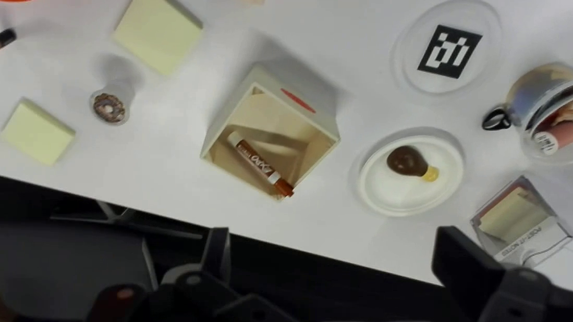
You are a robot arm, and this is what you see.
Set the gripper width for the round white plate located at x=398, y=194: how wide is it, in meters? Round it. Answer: Roughly 0.15 m.
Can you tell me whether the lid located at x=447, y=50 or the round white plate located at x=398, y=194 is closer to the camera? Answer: The lid.
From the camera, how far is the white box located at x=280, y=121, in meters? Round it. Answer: Roughly 0.53 m.
